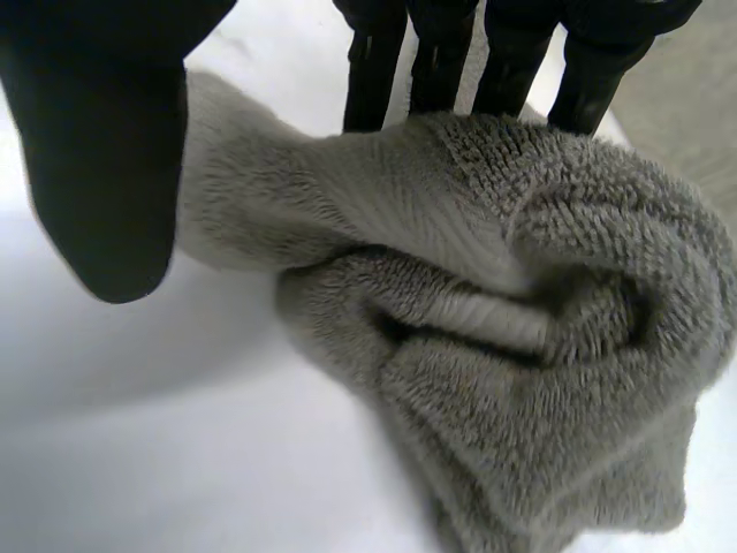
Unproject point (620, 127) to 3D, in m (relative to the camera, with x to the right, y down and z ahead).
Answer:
(0.408, -0.232, 0.718)

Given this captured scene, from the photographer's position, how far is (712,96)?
0.624m

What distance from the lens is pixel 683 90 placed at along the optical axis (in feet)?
2.119

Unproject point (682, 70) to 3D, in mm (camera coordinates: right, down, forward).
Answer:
(456, -290, 645)

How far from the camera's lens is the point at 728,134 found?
614 mm

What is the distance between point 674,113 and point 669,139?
0.123ft

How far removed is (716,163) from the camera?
0.626 metres

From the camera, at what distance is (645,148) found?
0.697 m

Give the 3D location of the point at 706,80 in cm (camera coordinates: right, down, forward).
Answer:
(47.6, -26.8, 62.6)

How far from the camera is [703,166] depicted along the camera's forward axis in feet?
2.098

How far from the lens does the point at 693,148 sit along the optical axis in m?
0.647

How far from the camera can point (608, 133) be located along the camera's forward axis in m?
0.690

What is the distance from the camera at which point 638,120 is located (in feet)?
2.281
